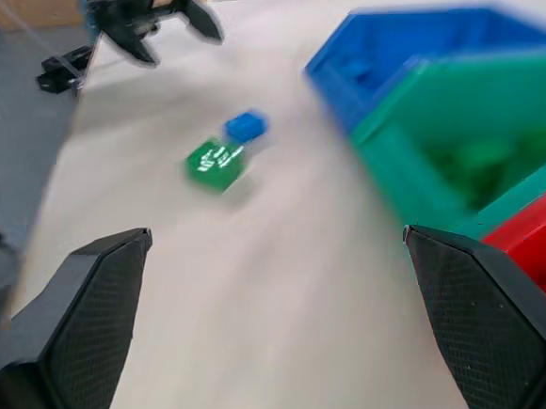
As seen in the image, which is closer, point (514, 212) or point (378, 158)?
point (514, 212)

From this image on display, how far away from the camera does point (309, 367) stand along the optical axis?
0.554 feet

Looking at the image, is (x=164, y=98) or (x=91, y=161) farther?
(x=164, y=98)

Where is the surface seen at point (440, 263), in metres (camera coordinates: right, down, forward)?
(0.039, 0.014, 0.087)

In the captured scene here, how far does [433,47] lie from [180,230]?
286 mm

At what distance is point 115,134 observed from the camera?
320mm

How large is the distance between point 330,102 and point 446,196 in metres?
0.137

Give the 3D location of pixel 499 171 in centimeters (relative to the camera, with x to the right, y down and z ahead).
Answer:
(13.9, -2.0, 23.0)

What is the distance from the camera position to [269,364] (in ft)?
0.559

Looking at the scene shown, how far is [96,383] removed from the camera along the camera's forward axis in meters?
0.066

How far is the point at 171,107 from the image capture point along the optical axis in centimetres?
35.5

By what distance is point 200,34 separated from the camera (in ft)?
1.262

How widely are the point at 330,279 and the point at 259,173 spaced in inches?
4.19

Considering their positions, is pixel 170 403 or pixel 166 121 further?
pixel 166 121

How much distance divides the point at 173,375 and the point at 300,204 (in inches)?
5.21

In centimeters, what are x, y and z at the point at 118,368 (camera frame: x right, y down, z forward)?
(-3.2, 3.4, 7.5)

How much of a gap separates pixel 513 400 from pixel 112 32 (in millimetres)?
377

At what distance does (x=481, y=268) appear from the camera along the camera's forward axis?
7.3 cm

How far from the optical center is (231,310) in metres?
0.192

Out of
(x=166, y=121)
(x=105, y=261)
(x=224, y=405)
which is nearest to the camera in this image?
(x=105, y=261)

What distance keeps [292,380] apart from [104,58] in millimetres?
436

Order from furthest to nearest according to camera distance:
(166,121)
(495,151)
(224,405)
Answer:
(166,121) > (495,151) > (224,405)

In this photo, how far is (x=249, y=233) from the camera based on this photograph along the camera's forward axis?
234mm
